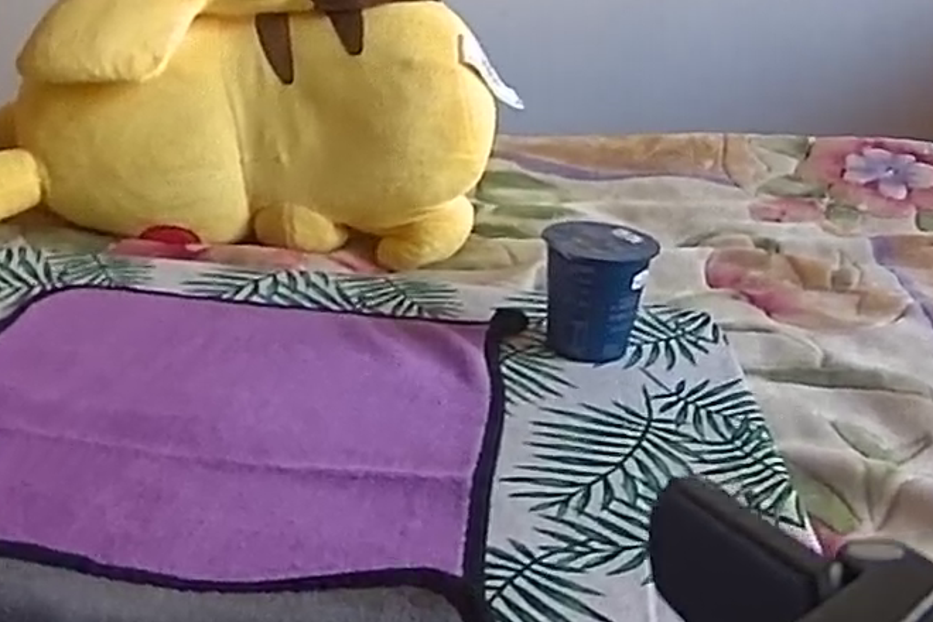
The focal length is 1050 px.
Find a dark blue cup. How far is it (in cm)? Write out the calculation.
Pixel: (598, 263)
Edge pixels: (589, 361), (603, 222)
Span in the image = √((603 − 589)² + (361 − 222)²) = 140 px
Physical span ≈ 8.0 cm
Depth = focal length × physical span ÷ span in the image = 1050 × 8.0 ÷ 140 = 60.0 cm
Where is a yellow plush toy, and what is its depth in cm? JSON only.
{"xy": [307, 109], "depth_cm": 77.8}
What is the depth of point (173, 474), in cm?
44.7
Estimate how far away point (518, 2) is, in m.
1.713
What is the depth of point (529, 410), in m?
0.518
